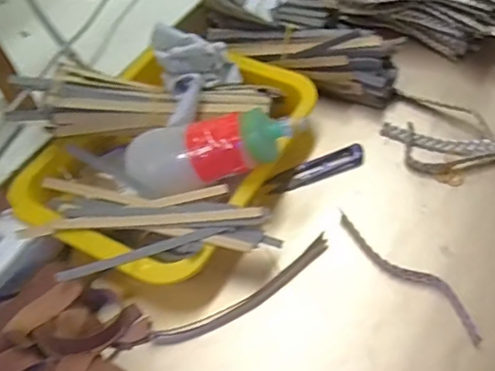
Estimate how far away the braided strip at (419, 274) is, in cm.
44.5
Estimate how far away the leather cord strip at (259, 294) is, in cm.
43.6
